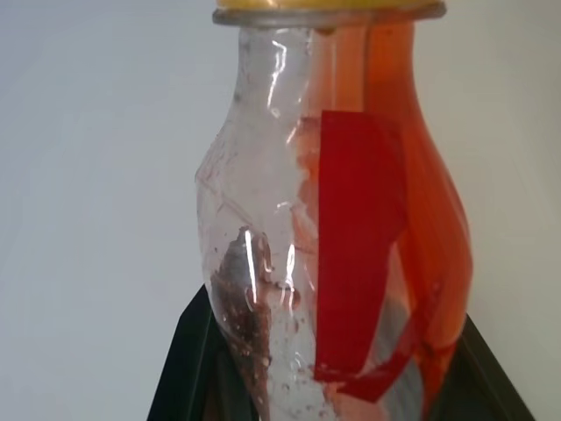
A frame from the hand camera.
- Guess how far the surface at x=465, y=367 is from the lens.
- About 6.5 centimeters
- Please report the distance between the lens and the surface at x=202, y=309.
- About 6.8 centimeters
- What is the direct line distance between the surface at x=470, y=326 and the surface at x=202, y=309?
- About 5.5 centimeters
